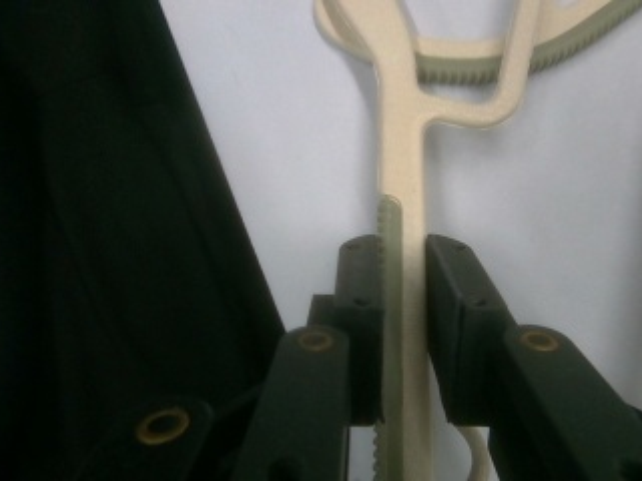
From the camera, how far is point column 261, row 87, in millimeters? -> 132
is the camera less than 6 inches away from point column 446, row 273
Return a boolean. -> true
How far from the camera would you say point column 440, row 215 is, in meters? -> 0.12
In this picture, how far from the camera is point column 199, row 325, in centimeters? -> 22
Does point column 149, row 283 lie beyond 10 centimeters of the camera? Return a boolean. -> true
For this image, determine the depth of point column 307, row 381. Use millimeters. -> 60
